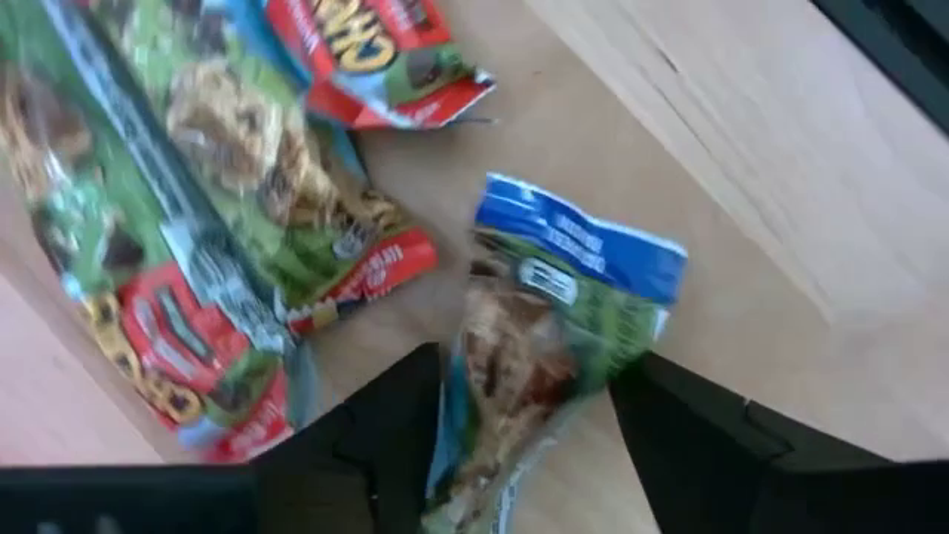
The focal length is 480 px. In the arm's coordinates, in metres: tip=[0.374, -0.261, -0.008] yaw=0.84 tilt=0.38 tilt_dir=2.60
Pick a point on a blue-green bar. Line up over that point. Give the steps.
Blue-green bar: at (552, 341)
Spot straight below the gripper: (522, 355)
Gap right in the picture ≈ 0.005 m
Gap up in the picture ≈ 0.006 m
Picture right, in the arm's axes = (cos(yaw), sin(yaw)) = (cos(0.84), sin(0.84)) = (0.667, 0.745)
Picture up, in the arm's axes = (-sin(yaw), cos(yaw)) = (-0.745, 0.667)
Move = gap right × picture right + gap up × picture up = 0.005 × (0.667, 0.745) + 0.006 × (-0.745, 0.667) = (-0.001, 0.008) m
New position = tip + move = (0.374, -0.261) + (-0.001, 0.008) = (0.373, -0.253) m
Distance to move = √((-0.001)² + 0.008²) = 0.008 m
Lined up before moving (within 0.02 m)? 0.008 < 0.02, so yes
